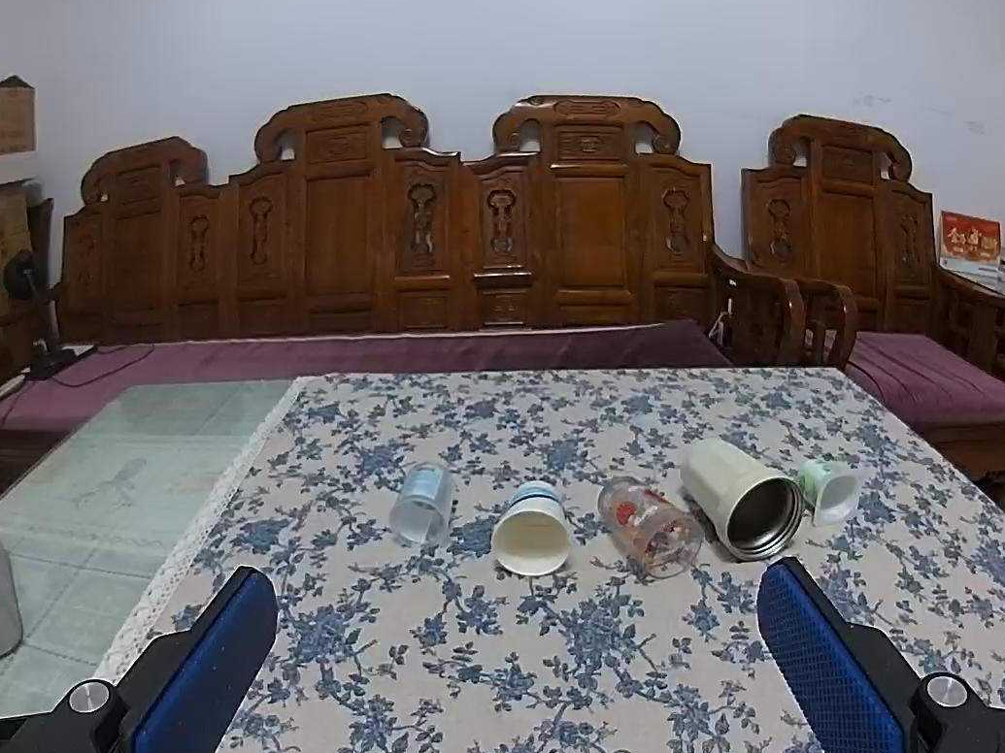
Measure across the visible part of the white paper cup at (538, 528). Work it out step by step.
True size: about 6.7 cm
Opposite edges: (494, 528), (569, 528)
Apparent size = 569 - 494 = 75 px
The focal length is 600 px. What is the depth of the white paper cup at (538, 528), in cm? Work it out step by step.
Distance from the camera = focal length * true size / apparent size = 600 * 6.7 / 75 = 53.6 cm
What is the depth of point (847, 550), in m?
0.545
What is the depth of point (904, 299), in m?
1.591
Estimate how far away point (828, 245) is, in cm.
158.9
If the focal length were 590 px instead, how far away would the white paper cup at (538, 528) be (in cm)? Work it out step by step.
Distance from the camera = focal length * true size / apparent size = 590 * 6.7 / 75 = 52.7 cm
